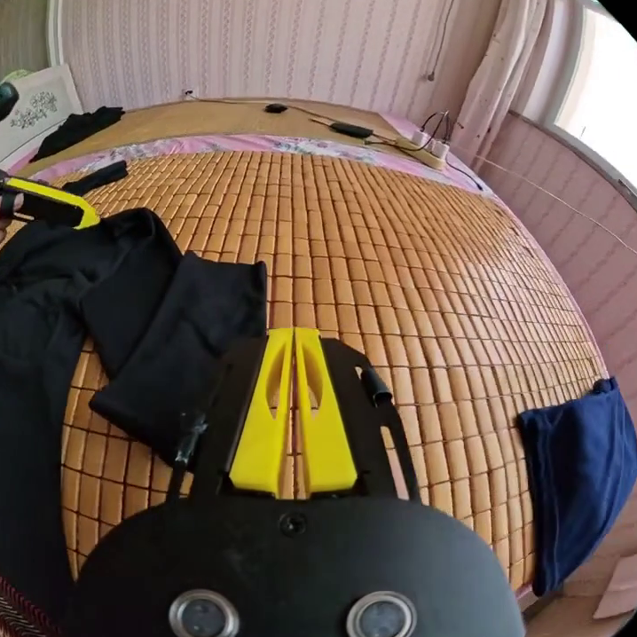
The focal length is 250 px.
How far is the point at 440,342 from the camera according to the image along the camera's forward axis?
280 millimetres

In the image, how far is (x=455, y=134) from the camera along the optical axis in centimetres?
105.9

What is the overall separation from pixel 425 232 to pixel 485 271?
131 mm

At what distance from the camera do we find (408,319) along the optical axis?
0.954 feet

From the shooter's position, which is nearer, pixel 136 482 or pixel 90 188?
pixel 136 482

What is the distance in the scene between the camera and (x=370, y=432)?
0.225ft

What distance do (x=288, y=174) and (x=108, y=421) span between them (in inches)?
20.19

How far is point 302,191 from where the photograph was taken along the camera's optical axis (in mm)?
428

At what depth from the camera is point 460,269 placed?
1.237 ft

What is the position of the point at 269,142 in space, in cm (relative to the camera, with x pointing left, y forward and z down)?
(12.6, 58.2, -48.9)

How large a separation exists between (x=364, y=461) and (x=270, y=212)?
0.39 meters

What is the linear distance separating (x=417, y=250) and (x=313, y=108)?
3.461 feet

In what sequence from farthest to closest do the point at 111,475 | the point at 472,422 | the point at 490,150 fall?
the point at 490,150, the point at 472,422, the point at 111,475

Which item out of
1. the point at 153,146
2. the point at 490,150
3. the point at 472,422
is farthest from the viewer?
the point at 490,150

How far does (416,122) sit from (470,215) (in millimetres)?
1138

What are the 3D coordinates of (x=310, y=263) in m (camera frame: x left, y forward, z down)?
(0.011, 0.319, -0.072)

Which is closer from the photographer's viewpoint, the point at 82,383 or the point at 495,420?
the point at 82,383

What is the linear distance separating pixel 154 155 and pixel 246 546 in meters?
0.79

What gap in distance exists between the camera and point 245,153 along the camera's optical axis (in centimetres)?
51.8

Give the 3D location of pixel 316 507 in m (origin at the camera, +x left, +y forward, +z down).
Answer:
(0.000, 0.045, 0.041)

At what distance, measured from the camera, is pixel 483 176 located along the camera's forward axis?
1125 mm

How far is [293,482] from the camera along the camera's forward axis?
0.564 ft

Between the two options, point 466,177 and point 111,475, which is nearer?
point 111,475
